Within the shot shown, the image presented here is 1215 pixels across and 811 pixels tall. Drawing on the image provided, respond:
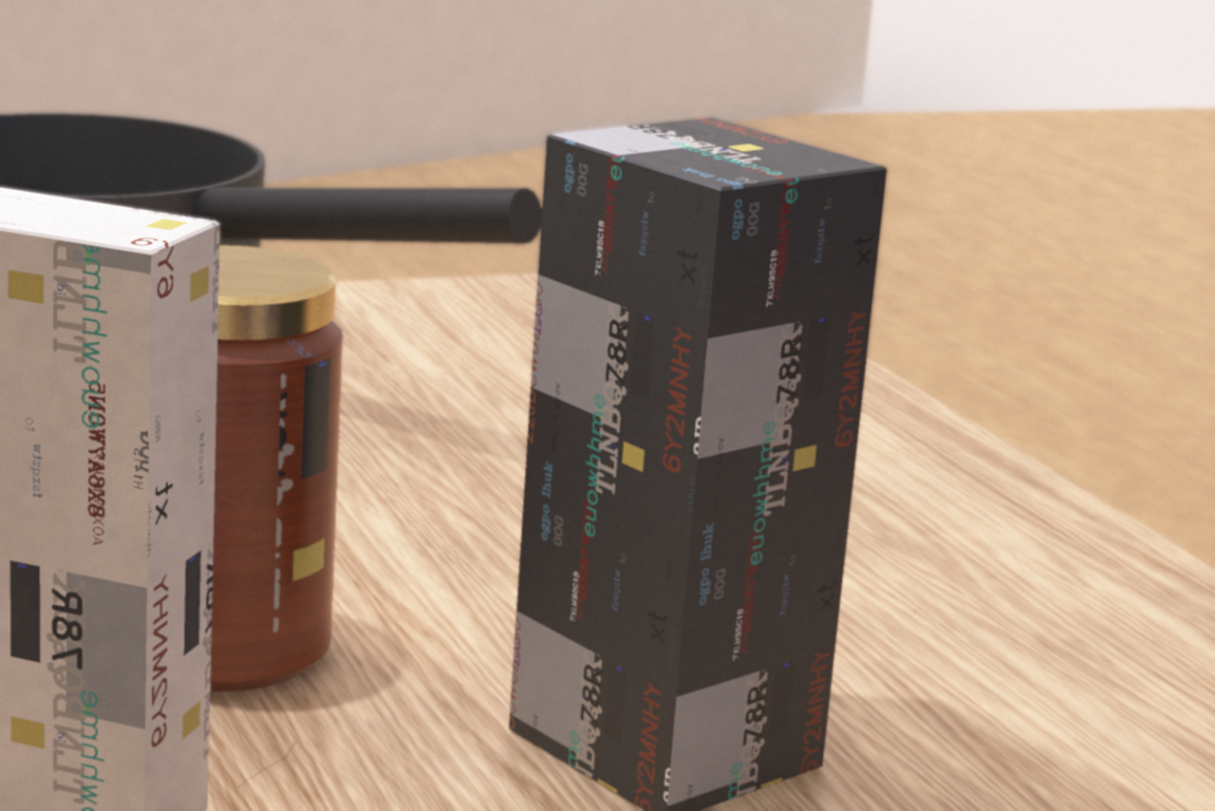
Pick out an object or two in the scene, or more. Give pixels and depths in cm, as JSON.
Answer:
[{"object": "box", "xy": [691, 454], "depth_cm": 67.6}]

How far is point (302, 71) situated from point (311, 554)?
13.742 ft

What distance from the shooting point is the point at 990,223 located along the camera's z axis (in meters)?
4.988

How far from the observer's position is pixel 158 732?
65.8 centimetres

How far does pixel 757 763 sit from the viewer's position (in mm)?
730

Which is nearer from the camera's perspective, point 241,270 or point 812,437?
point 812,437

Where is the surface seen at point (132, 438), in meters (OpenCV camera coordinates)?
(-0.123, 0.009, 0.626)

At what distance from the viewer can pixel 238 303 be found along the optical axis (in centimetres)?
73.2

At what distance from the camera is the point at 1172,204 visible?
5.288 m

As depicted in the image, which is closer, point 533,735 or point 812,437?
point 812,437

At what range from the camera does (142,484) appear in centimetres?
62.8

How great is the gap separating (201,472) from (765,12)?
17.210 feet

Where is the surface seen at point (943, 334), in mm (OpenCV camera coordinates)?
(580, -122, 4159)

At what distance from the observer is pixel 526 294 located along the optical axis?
125.1 cm

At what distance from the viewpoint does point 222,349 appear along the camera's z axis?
2.414 ft

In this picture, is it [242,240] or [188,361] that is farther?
[242,240]

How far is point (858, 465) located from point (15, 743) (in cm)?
46.0

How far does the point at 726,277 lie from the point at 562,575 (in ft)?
0.390
